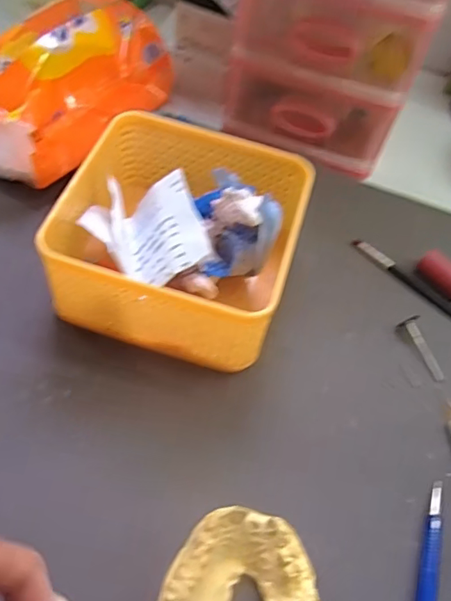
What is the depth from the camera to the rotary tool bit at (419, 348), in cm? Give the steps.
Edges: (408, 317), (436, 383)
Physical span across the view ≈ 4.6 cm
Span in pixels = √((436 − 408)² + (383 − 317)²) = 72 px
Focal length ≈ 510 px
Depth = focal length × physical span / span in pixels = 510 × 4.6 / 72 = 32.6 cm
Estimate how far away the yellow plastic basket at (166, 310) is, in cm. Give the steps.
Edges: (40, 224), (281, 298)
Physical span across the view ≈ 15.6 cm
Span in pixels = √((281 − 40)² + (298 − 224)²) = 252 px
Depth = focal length × physical span / span in pixels = 510 × 15.6 / 252 = 31.6 cm
